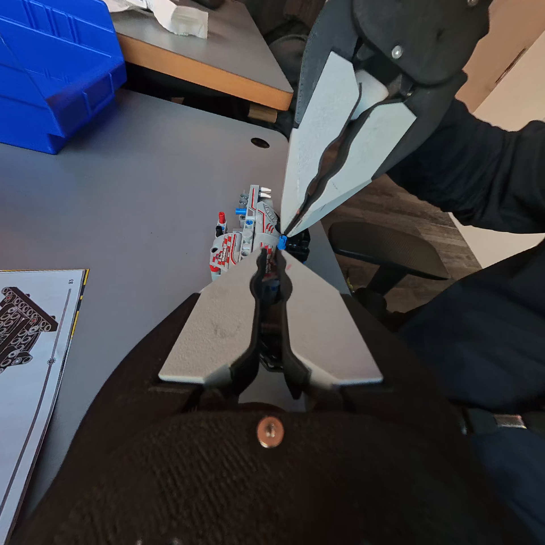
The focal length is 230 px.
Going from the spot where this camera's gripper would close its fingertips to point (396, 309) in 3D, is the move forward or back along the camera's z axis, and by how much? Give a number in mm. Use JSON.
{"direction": "forward", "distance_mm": 1118}

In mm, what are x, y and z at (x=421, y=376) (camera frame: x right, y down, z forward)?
(42, 29, 65)

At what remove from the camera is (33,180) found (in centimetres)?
21.7

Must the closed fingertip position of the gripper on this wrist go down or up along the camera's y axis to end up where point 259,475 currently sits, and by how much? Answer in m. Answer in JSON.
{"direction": "down", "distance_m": 0.054}

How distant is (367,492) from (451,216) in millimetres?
2882

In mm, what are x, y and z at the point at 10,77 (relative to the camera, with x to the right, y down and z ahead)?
(-213, -159, 186)

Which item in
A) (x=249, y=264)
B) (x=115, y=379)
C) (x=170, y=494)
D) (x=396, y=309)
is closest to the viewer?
(x=170, y=494)

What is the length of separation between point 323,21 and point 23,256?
0.821 feet

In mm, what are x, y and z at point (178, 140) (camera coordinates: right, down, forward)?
(-139, -194, 338)

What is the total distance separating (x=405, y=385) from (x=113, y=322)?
182mm

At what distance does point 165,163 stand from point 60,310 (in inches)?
8.55

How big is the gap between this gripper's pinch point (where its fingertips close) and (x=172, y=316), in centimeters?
8.3

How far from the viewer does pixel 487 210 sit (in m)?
0.296

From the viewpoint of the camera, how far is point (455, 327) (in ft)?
0.758

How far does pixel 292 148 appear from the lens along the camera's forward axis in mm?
141

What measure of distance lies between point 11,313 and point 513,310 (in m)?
0.392

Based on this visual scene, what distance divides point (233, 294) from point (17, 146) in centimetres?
31.6

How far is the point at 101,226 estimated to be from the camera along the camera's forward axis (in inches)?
8.22

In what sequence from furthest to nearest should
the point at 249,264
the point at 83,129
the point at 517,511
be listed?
the point at 83,129, the point at 517,511, the point at 249,264

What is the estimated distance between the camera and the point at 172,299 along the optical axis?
0.187 metres

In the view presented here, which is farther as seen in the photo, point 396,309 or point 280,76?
point 396,309

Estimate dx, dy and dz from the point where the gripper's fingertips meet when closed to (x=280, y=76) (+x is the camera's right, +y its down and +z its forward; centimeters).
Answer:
(1.7, -39.5, 32.7)

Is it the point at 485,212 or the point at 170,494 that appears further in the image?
the point at 485,212

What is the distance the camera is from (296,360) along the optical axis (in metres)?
0.070

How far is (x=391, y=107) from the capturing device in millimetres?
132

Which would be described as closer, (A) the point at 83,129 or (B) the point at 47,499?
(B) the point at 47,499

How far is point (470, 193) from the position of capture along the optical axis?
0.290 m
